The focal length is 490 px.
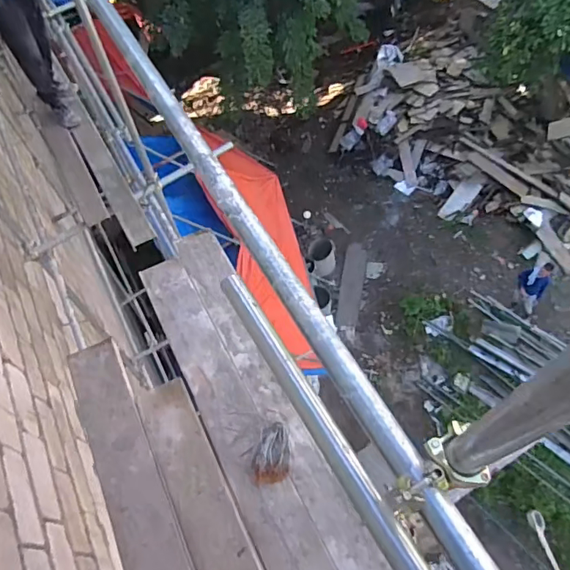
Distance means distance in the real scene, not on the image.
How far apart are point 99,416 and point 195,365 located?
312mm

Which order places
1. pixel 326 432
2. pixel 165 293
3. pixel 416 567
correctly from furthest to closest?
pixel 165 293
pixel 326 432
pixel 416 567

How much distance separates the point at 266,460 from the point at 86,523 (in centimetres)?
149.6

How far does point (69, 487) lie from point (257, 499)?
1.53m

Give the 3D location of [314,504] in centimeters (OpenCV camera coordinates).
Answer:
(7.6, 56.2, 124.7)

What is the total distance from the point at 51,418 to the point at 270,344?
6.938ft

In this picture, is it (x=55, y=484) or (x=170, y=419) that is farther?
(x=55, y=484)

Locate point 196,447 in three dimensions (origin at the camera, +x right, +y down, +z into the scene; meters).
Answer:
(-0.243, 0.446, 1.331)

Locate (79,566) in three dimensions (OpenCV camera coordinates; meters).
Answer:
(-0.862, 1.177, 2.038)

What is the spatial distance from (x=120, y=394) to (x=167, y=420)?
18.8cm

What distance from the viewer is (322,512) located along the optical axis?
1236mm

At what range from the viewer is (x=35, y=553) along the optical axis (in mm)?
1743

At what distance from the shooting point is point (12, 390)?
2.26 metres

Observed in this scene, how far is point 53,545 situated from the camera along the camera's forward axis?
6.356ft

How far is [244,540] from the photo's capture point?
1.20 metres

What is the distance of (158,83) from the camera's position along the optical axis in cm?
101.9

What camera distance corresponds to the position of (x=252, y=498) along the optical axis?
1.25 m

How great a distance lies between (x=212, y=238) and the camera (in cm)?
176.8

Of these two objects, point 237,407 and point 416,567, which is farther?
point 237,407

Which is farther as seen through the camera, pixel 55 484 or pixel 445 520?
pixel 55 484

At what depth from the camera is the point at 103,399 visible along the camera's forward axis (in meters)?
1.45

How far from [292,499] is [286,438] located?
15.7 cm

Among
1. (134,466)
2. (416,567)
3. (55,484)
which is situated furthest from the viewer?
(55,484)
